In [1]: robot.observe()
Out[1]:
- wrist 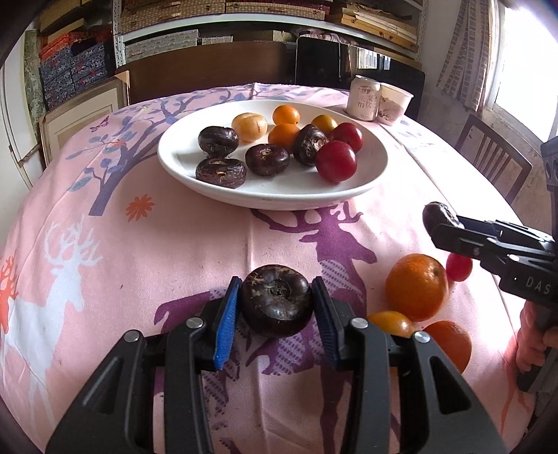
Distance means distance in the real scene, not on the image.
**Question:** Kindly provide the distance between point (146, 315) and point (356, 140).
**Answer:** Approx. 26.0 cm

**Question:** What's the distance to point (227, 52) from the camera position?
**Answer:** Approx. 77.5 cm

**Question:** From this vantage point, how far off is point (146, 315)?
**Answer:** Approx. 11.4 cm

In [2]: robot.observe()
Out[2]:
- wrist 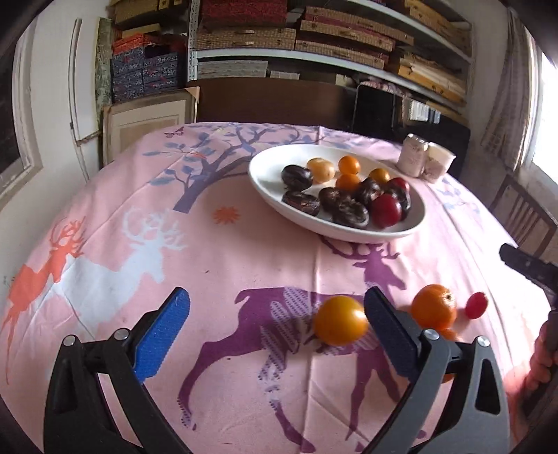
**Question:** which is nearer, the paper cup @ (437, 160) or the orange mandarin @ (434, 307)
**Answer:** The orange mandarin

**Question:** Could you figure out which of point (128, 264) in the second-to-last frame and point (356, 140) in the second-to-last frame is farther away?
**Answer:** Point (356, 140) in the second-to-last frame

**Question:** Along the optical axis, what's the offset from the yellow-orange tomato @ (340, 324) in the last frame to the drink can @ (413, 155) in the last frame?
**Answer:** Approx. 25.9 cm

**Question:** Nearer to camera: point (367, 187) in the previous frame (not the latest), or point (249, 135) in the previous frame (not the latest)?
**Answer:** Point (367, 187) in the previous frame (not the latest)

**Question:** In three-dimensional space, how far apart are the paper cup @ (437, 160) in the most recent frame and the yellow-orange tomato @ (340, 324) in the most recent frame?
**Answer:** Approx. 45.6 cm

